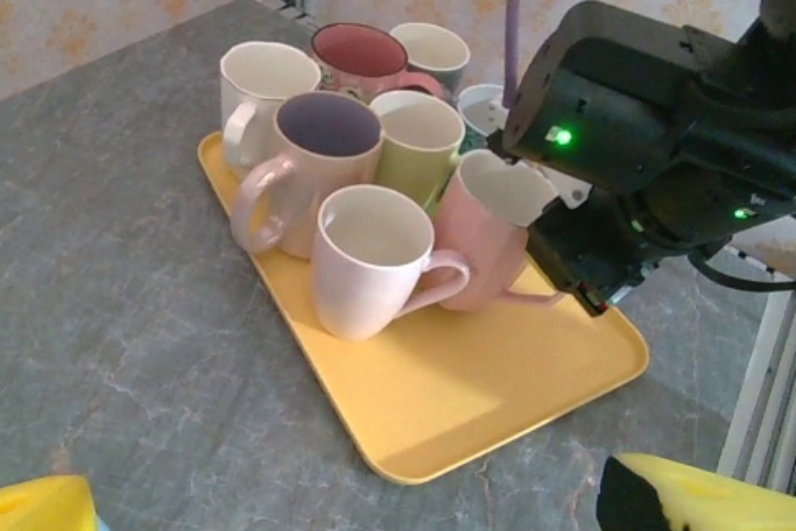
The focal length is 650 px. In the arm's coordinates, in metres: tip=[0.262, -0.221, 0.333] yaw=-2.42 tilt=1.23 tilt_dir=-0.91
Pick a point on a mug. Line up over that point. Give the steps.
Mug: pixel (374, 239)
Spot straight below the gripper: below the picture
Error right in the picture ≈ 0.067 m
Error up in the picture ≈ 0.309 m
Picture right, in the arm's axes = (cos(yaw), sin(yaw)) = (cos(-2.42), sin(-2.42)) = (-0.751, -0.661)
Picture up, in the arm's axes = (-sin(yaw), cos(yaw)) = (0.661, -0.751)
Move = error right × picture right + error up × picture up = 0.067 × (-0.751, -0.661) + 0.309 × (0.661, -0.751) = (0.154, -0.276) m
Target = tip + move = (0.262, -0.221) + (0.154, -0.276) = (0.416, -0.497) m
Distance to move = √(0.154² + (-0.276)²) = 0.316 m
Lined up to begin with (within 0.02 m)? 0.316 ≥ 0.02, so no
